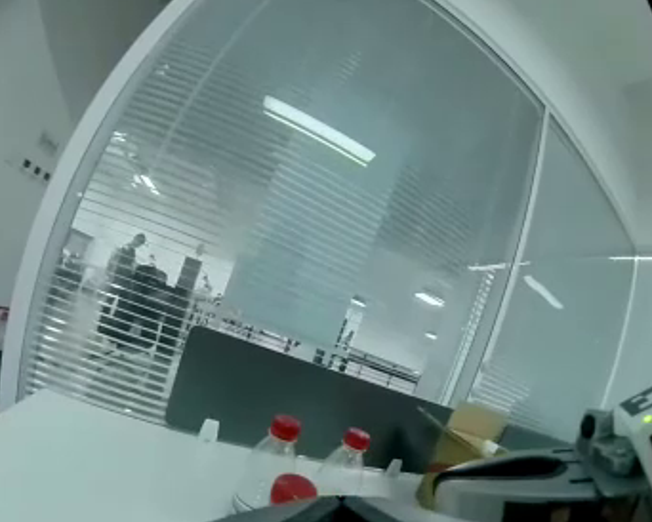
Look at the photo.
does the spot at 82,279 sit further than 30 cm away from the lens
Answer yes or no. yes
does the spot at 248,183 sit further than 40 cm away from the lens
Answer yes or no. yes
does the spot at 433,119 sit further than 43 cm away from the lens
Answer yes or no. yes
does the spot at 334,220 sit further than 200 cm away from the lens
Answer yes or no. no
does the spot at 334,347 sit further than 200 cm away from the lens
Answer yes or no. no
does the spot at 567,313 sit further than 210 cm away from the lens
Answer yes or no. no
